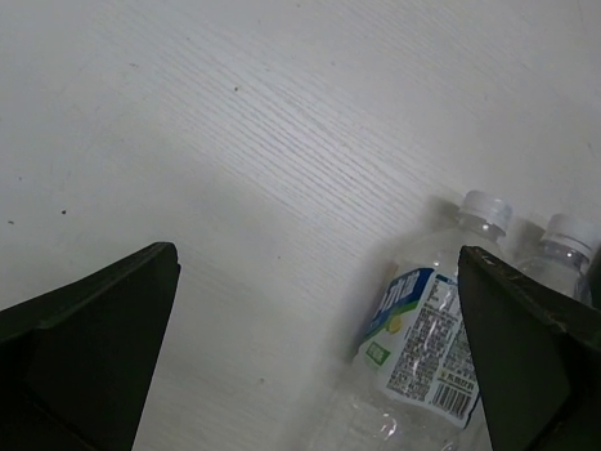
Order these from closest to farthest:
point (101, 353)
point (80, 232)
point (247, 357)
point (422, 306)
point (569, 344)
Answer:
1. point (569, 344)
2. point (101, 353)
3. point (422, 306)
4. point (80, 232)
5. point (247, 357)

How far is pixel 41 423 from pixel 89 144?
0.231 meters

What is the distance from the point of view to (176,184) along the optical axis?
0.301 meters

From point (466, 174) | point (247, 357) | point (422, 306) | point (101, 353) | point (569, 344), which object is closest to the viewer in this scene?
point (569, 344)

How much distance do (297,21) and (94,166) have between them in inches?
5.95

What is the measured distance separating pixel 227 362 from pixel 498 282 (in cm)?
22.6

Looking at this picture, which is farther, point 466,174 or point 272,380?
point 466,174

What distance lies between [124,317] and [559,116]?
0.345 m

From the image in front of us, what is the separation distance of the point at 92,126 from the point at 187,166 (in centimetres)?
5.7

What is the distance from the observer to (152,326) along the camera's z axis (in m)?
0.136

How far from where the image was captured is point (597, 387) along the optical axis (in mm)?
69

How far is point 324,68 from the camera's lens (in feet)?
1.044

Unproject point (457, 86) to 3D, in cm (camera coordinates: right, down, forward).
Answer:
(10.8, -9.5, 33.8)

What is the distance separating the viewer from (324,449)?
12.66 inches

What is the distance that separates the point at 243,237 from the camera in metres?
0.309

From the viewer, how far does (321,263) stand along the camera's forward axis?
0.319 m

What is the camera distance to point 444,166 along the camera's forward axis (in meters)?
0.336

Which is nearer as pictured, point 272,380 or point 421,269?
point 421,269

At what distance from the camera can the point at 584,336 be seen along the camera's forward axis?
0.260ft

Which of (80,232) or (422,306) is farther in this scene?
(80,232)

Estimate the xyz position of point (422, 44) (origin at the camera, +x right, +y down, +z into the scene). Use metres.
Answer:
(0.083, -0.123, 0.332)

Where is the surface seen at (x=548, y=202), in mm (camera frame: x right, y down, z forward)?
(180, -16, 353)

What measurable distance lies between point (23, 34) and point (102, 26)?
41mm
